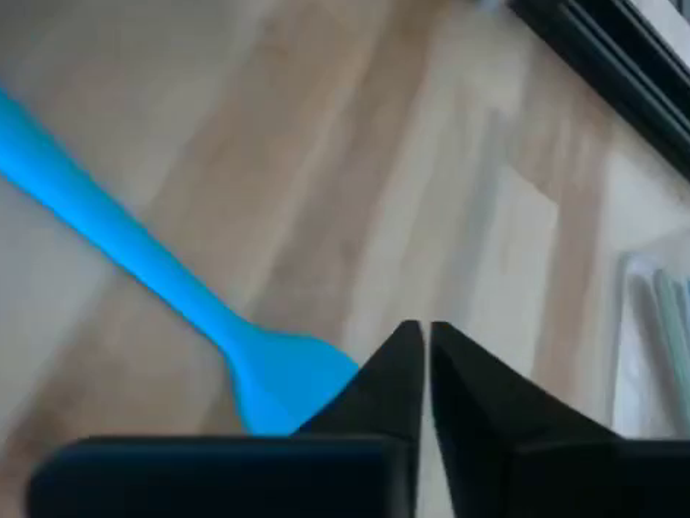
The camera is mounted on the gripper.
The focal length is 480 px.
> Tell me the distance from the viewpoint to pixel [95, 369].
Roughly 140 mm from the viewpoint.
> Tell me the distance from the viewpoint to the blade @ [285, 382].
Roughly 162 mm from the viewpoint.
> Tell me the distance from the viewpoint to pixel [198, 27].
Roughly 179 mm from the viewpoint.
